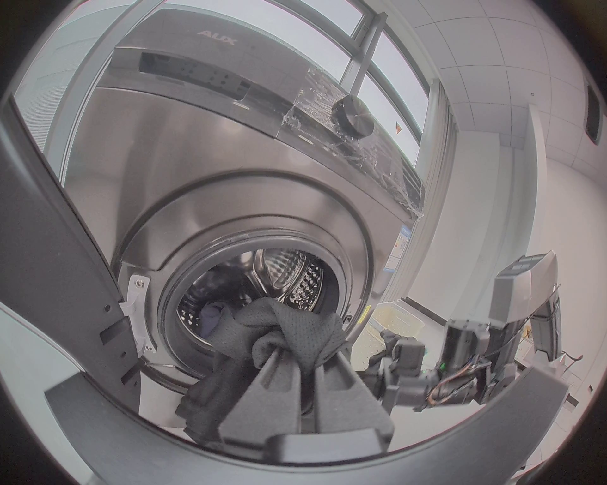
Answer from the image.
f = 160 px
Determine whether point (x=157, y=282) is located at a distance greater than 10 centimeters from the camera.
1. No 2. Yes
2.

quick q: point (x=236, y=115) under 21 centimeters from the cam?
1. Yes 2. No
1.

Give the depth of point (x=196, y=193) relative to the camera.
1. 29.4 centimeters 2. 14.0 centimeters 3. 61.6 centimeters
2.

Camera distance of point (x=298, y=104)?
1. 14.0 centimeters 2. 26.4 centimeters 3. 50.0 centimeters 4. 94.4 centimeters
1.

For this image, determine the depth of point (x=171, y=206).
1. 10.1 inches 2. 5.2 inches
2.

